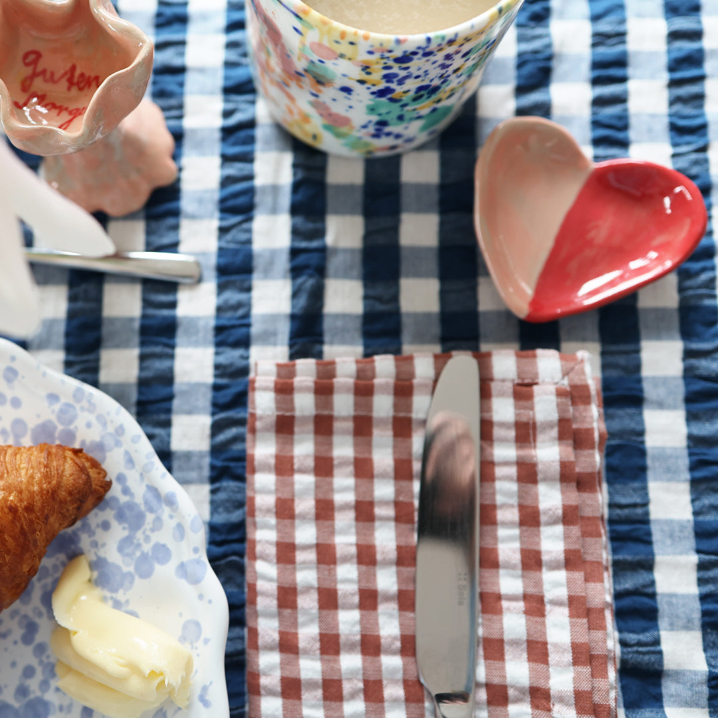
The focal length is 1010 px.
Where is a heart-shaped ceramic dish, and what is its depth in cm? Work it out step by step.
Position in the image: (577, 221)
Opposite edges: (476, 201), (696, 244)
Size in the image = sqrt((696 - 476)**2 + (244 - 201)**2) = 224 px
True size ~ 8.0 cm
Depth = focal length * true size / size in the image = 1010 * 8.0 / 224 = 36.1 cm
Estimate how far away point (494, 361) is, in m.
0.362
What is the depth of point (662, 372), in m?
0.371
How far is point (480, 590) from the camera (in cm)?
35.4
